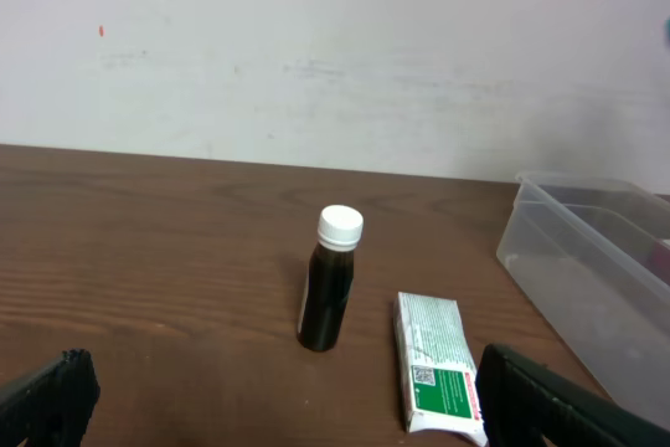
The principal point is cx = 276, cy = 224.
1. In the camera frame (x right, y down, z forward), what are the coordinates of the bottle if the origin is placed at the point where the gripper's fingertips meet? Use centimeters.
(3.8, 0.0, 18.6)
